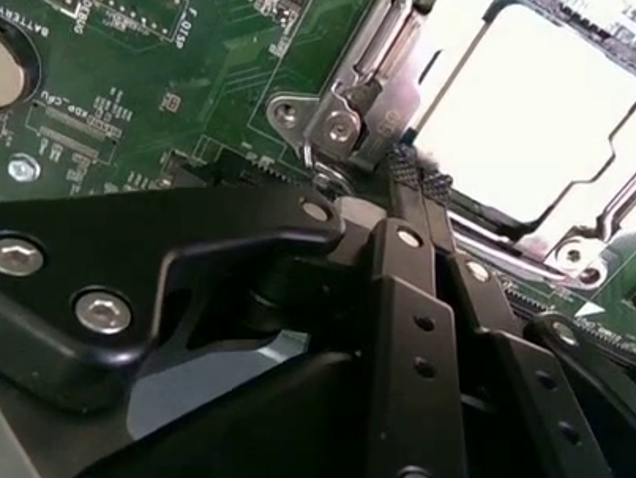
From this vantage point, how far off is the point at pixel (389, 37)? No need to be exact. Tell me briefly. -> About 13 cm.
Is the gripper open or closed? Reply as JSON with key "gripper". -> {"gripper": "closed"}
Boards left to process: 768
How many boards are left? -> 768 boards
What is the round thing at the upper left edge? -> a coin cell battery
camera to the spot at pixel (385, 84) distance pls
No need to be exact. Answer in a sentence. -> I'd estimate 14 cm.
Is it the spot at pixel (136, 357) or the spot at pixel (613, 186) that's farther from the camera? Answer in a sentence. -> The spot at pixel (613, 186) is farther.
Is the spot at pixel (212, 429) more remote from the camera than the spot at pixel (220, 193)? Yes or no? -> No
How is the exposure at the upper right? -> The bright metal surface there is overexposed and looks washed out to white.
